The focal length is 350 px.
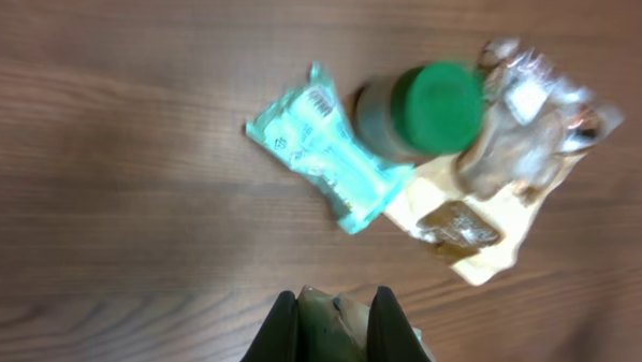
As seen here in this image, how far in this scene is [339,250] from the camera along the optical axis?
0.318m

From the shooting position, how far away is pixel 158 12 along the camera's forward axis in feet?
0.825

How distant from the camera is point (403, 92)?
234 millimetres

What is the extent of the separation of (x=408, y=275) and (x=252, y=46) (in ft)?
0.836

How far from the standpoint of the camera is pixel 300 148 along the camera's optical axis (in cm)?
26.8

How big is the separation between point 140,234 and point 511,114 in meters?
0.335

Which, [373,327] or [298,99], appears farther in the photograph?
[298,99]

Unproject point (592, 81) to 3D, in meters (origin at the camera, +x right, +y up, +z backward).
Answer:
(0.318, 0.117, -0.404)

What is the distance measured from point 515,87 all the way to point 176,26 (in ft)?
0.972

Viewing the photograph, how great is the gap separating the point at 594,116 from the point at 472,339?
26.6 cm

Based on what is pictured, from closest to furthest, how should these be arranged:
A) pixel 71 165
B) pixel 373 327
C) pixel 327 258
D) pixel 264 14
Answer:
pixel 373 327
pixel 71 165
pixel 264 14
pixel 327 258

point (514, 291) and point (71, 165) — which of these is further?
point (514, 291)

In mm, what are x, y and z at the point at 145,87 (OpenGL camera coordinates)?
(-127, 68, -253)

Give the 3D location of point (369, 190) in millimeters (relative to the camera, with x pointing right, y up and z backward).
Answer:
(39, -8, -280)

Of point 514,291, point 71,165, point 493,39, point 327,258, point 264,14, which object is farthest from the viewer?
point 514,291

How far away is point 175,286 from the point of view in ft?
0.900

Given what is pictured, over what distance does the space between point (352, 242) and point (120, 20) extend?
25.1 cm

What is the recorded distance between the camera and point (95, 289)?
10.07 inches

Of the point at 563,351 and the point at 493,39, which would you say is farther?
the point at 563,351

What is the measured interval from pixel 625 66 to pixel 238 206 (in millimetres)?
486

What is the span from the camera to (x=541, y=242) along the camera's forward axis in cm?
40.4

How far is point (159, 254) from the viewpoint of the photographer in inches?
10.55

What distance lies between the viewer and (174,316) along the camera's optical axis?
276mm
